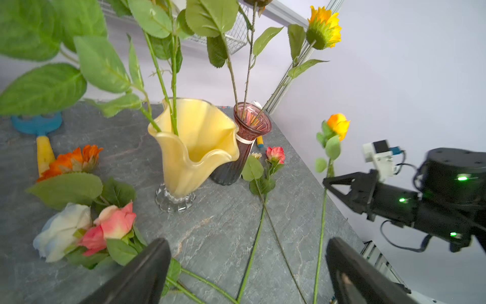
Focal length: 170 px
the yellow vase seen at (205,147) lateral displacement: 8.0 cm to the left.
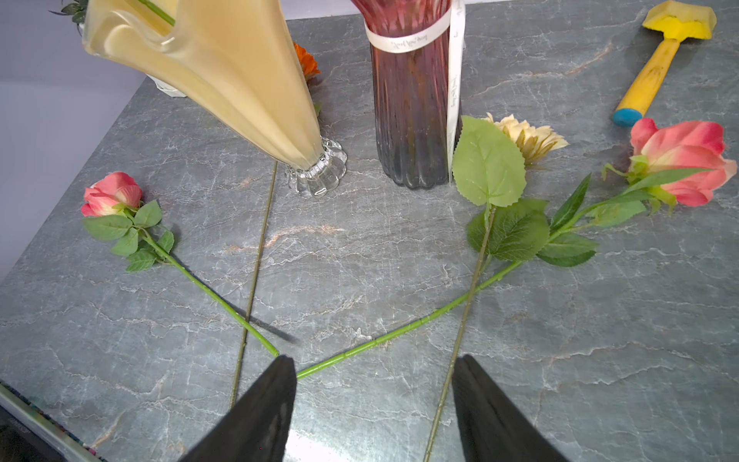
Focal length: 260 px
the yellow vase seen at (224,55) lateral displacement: 10.1 cm to the left.
